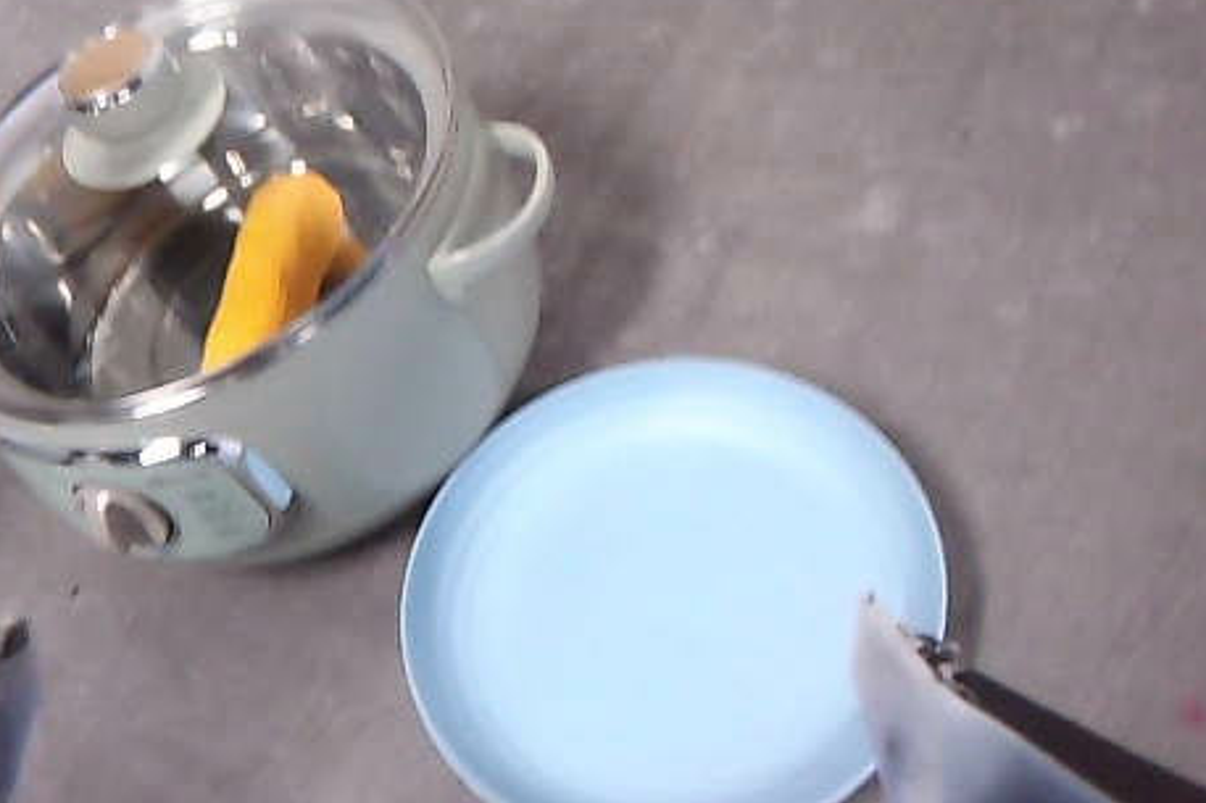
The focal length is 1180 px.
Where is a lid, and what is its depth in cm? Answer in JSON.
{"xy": [335, 88], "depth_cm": 53.5}
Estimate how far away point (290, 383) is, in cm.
41.7
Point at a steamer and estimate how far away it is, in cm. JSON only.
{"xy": [362, 401], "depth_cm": 43.8}
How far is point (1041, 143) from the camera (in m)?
0.514
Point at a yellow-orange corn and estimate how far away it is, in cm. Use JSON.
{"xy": [275, 267], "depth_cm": 50.9}
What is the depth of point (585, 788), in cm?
42.1
